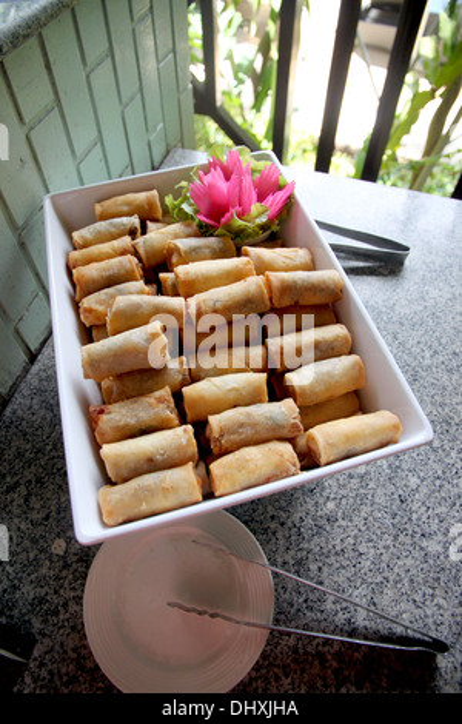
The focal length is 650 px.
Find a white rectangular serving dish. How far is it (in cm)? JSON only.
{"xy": [87, 390], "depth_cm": 51.9}
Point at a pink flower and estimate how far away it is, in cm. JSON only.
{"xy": [236, 191], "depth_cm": 60.4}
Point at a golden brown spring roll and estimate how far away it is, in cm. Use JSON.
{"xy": [150, 495], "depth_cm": 45.6}
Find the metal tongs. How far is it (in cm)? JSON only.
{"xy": [271, 627], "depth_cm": 46.4}
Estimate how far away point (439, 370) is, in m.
0.636
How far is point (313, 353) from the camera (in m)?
0.542
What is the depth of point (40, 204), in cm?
60.7
